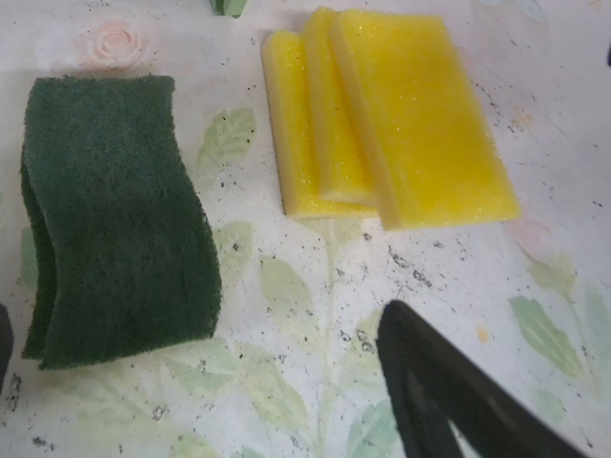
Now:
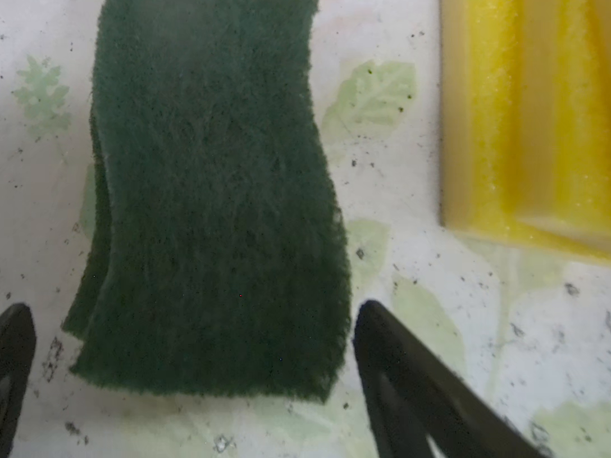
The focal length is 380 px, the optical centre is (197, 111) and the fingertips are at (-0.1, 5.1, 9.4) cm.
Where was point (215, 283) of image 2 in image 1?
[132, 279]
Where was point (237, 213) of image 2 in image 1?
[140, 231]
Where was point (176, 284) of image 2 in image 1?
[106, 287]
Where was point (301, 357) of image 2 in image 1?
[194, 312]
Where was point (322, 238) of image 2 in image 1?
[196, 234]
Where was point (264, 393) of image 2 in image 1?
[173, 342]
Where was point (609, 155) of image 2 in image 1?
[354, 148]
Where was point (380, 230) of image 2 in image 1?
[246, 227]
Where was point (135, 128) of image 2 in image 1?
[63, 189]
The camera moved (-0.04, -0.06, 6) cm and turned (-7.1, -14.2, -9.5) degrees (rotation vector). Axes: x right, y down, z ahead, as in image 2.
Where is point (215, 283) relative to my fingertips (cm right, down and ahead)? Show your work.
Match in image 1: (132, 279)
Lens distortion: small
With the camera's turn undone = (132, 279) rotated by (7.1, 14.2, 9.5) degrees = (206, 218)
Shift in y = 218 - 283 = -65 px
Pixels from centre = 218 - 111 = 107 px
Depth = (focal length × move down - pixels from centre × move ahead) / shift = (380 × (-0.06) - 107 × 6) / (-65) = (-22.8 - 642) / (-65) = -664.8 / (-65) = 10.2 cm
Right of the camera ≈ 0.5 cm
Down from the camera ≈ 4.3 cm
From the fingertips = (right, down, depth) - fingertips = (0.5, 4.3, 10.2) - (-0.1, 5.1, 9.4) = (0.6, -0.8, 0.8) cm
Would the fingertips close on that exact spot? maybe
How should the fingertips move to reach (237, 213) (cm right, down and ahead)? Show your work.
Match in image 1: (140, 231)
Lens distortion: small, but non-square pixels can throw off triangulation
Depth by eye ≈ 10.2 cm
Right of the camera = (x - centre x) × depth / focal length = (237 - 197) × 10.2 / 380 = 1.1 cm
Down from the camera = (y - centre y) × depth / focal length = (213 - 111) × 10.2 / 380 = 2.7 cm
From the fingertips = (right, down, depth) - fingertips = (1.1, 2.7, 10.2) - (-0.1, 5.1, 9.4) = (1.2, -2.4, 0.8) cm
Would the fingertips close on that exact spot? no
